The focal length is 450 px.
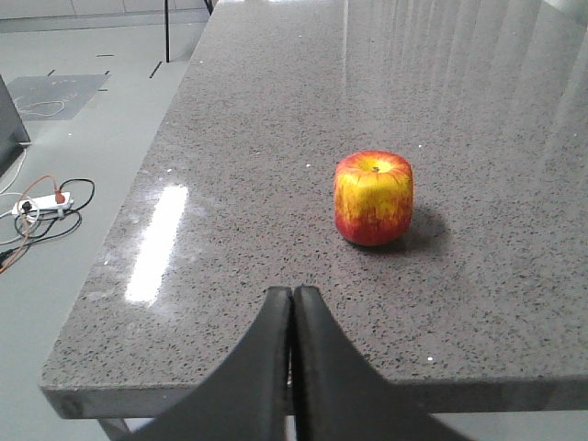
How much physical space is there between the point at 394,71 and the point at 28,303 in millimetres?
1391

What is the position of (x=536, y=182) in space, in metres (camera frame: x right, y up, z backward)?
(0.234, 0.024, -0.439)

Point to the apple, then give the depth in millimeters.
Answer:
(373,197), 340 millimeters

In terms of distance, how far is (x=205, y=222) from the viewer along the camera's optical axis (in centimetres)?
41.4

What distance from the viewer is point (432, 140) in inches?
20.13

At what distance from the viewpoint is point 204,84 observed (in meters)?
0.67

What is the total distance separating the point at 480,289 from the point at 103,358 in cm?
27.1

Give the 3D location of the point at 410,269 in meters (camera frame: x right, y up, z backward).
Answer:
(0.092, -0.050, -0.357)

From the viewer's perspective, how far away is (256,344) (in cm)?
8.6

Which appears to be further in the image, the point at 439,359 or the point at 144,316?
the point at 144,316

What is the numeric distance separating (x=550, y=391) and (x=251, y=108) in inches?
17.67

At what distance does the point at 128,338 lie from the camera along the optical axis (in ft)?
1.04

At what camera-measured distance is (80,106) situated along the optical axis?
2645 millimetres

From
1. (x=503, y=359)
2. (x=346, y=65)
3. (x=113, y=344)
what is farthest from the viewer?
(x=346, y=65)

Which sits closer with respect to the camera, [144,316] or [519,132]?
[144,316]

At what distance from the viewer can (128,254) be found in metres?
0.39

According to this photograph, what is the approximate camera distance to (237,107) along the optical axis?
23.70 inches
